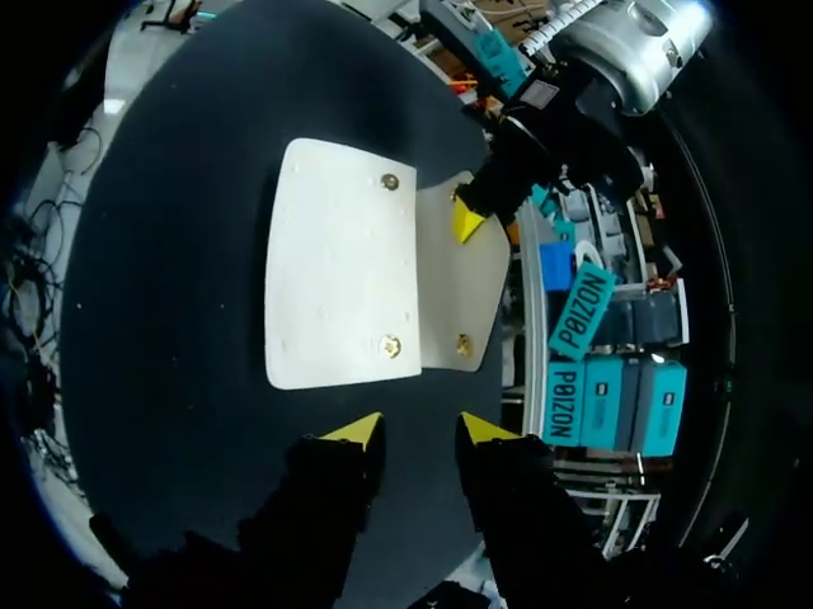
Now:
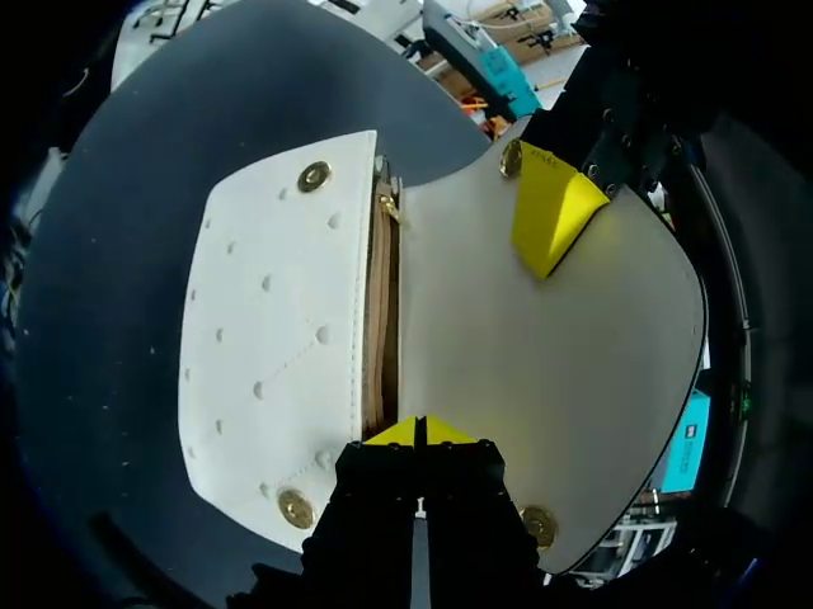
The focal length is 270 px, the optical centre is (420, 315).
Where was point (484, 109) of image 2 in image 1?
[476, 88]
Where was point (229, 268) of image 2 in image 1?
[299, 238]
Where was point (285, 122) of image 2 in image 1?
[313, 117]
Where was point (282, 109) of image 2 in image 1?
[310, 105]
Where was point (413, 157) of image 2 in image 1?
[417, 145]
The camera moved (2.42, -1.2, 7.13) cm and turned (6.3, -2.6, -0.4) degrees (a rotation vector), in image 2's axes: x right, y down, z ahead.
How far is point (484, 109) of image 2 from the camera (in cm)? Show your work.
Same point in image 1: (476, 88)
Lens distortion: too large to triangulate
Estimated depth: about 107.5 cm
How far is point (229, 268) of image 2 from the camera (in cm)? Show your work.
Same point in image 1: (299, 238)
Lens distortion: too large to triangulate
Estimated depth: about 12.1 cm
